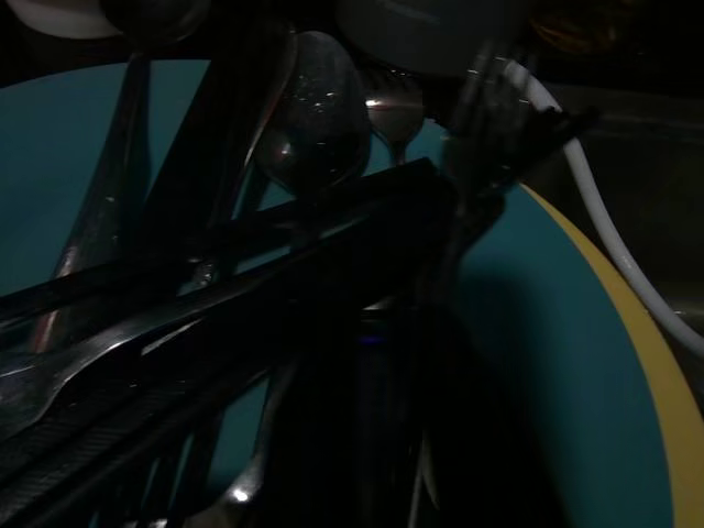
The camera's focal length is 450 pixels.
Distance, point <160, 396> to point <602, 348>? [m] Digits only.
0.113

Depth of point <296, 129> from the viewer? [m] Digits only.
0.144

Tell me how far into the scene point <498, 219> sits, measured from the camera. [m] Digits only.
0.136

